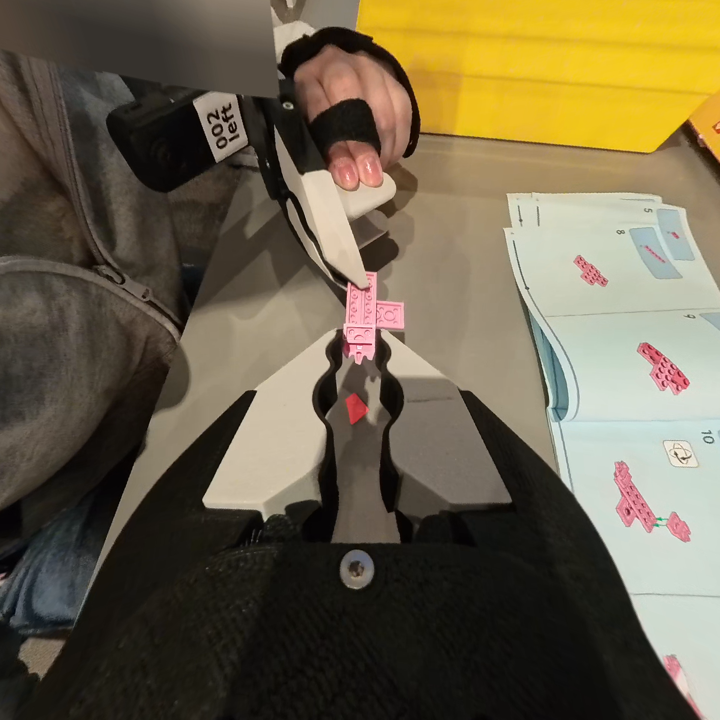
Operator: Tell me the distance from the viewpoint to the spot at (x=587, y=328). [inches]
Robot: 7.8 in
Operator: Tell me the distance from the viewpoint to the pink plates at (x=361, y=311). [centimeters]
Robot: 16.2 cm
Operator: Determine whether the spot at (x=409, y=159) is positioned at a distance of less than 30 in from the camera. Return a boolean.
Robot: True
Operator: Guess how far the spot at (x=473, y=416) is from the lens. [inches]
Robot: 3.4 in
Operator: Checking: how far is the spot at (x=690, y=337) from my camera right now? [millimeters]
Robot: 186 mm
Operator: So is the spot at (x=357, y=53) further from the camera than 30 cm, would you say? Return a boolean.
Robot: False
